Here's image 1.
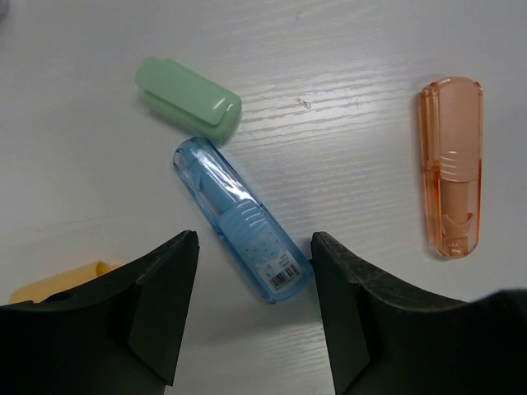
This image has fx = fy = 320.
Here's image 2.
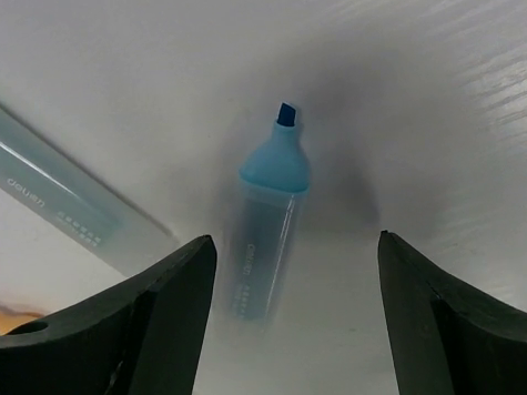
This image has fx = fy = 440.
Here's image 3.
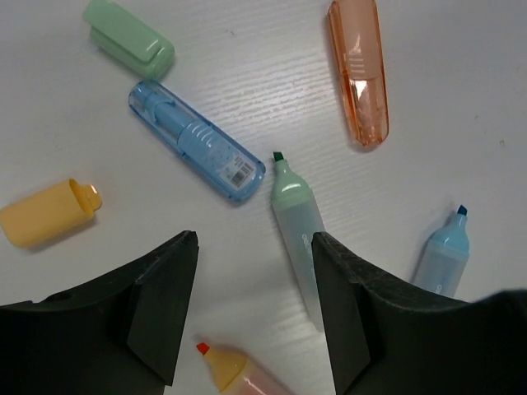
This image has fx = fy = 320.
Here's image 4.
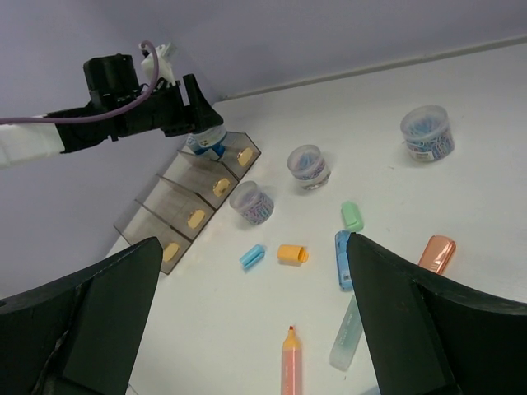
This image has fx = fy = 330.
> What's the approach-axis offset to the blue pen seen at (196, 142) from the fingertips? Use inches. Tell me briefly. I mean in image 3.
Something like 2.0in.
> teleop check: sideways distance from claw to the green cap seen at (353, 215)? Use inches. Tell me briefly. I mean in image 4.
Something like 5.0in to the right.
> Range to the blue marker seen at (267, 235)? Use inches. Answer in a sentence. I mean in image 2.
Its depth is about 6.0in.
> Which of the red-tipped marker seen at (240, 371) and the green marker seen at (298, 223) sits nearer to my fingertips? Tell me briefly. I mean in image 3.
the green marker
